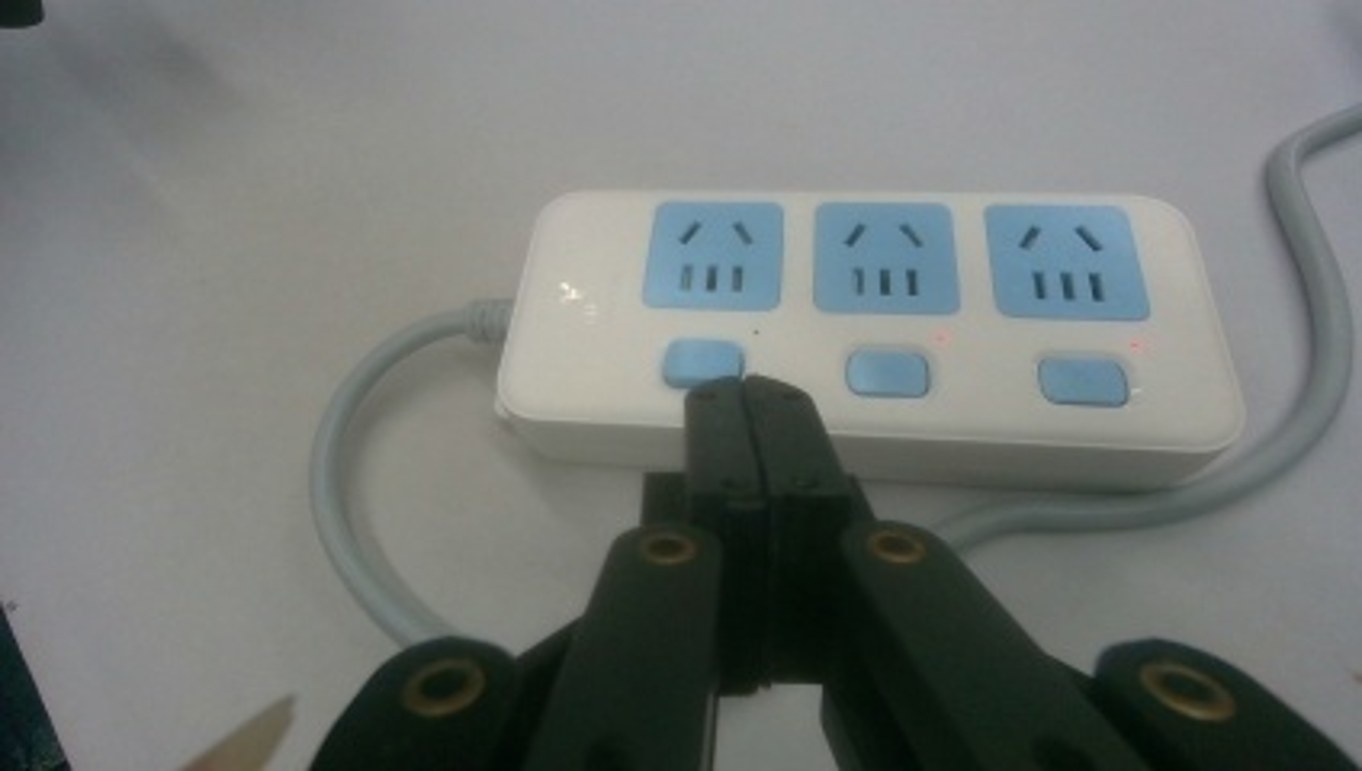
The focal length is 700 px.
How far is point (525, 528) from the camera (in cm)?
18.0
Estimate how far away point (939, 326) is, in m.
0.16
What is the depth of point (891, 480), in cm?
17.1
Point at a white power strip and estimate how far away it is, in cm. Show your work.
Position in the image: (868, 332)
Edge pixels: (509, 336), (1225, 341)
Size in pixels = √((1225 − 509)² + (341 − 336)²) = 716 px
Real size ≈ 16.4 cm
Depth = focal length × real size / size in pixels = 700 × 16.4 / 716 = 16.0 cm
